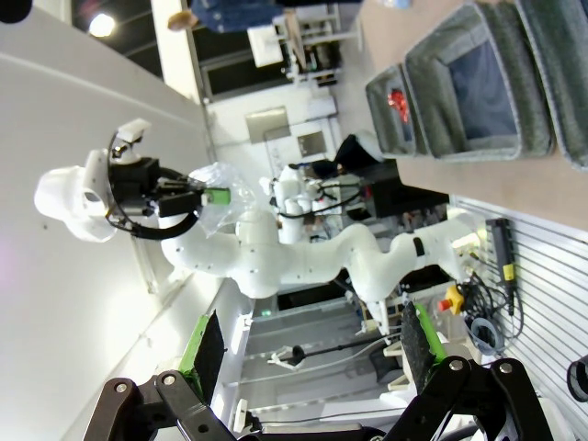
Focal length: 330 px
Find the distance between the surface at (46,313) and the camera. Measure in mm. 1482
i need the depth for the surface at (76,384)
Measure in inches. 60.3
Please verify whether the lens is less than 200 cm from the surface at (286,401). no
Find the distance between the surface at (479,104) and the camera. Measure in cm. 50.3
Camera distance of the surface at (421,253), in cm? 90.0
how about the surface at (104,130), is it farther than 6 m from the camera no
